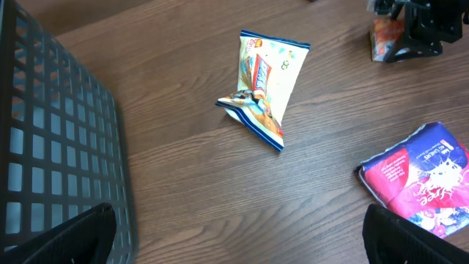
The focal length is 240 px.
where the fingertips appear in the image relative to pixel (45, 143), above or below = below
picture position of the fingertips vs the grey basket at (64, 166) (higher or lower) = lower
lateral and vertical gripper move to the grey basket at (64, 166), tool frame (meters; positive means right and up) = (-0.199, -0.084)
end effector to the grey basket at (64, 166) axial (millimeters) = 158
